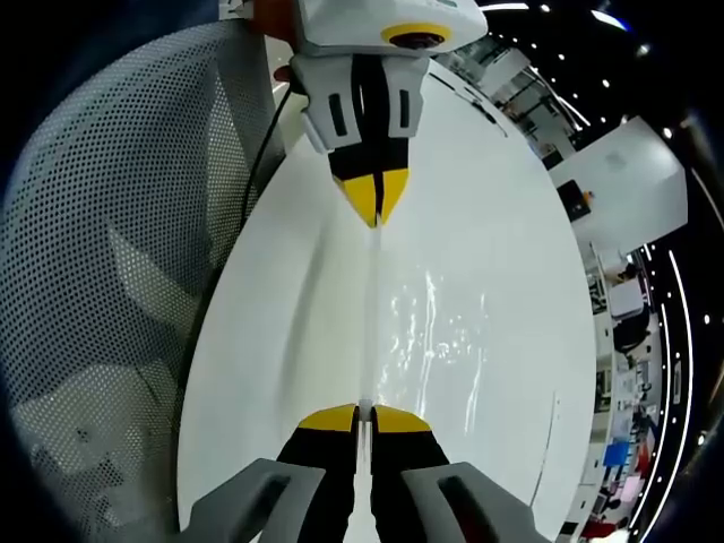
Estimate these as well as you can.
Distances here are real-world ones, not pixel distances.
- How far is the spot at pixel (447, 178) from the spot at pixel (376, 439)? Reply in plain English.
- 37.9 cm or so.
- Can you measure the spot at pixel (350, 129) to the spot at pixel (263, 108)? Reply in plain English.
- About 13.9 cm, straight-line.
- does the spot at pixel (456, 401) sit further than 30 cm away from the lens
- No.
